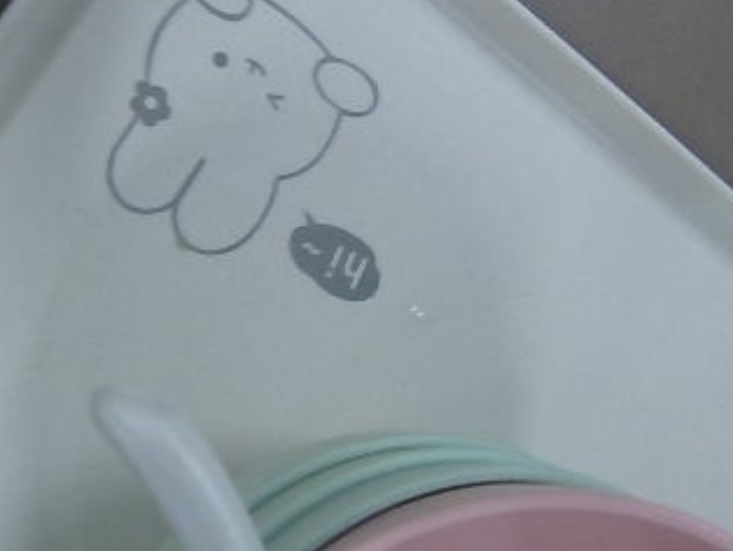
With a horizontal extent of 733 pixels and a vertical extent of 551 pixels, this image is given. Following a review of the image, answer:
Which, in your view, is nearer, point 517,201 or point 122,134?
point 122,134

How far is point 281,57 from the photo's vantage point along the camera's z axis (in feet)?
0.893

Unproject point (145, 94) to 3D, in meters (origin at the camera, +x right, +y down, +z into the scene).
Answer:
(-0.053, -0.044, 0.259)

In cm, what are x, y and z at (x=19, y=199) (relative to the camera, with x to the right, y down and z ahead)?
(-8.1, -1.8, 24.8)

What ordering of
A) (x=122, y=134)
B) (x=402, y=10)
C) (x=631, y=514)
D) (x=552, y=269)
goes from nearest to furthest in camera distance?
(x=631, y=514)
(x=122, y=134)
(x=402, y=10)
(x=552, y=269)

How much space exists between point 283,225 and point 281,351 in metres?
0.033

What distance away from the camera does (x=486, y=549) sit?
244 mm

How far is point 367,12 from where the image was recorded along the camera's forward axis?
28.1cm

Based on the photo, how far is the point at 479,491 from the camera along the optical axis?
20.4cm

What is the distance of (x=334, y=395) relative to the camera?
28.7 cm

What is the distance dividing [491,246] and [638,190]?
0.050 m

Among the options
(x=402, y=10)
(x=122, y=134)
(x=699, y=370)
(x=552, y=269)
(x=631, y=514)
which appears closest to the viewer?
(x=631, y=514)

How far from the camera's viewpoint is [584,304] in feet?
1.039

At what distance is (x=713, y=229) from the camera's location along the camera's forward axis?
0.331 meters

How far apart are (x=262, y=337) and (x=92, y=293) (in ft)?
0.150

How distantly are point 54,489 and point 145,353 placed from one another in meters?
0.039

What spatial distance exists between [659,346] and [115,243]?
0.537 feet

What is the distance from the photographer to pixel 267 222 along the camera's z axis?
0.275 m

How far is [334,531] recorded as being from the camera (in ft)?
0.654

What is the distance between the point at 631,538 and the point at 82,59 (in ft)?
0.523

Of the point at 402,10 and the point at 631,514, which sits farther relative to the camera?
the point at 402,10

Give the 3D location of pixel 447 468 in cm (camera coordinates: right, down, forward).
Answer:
(1.6, 3.8, 21.8)

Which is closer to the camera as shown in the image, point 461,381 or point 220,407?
point 220,407
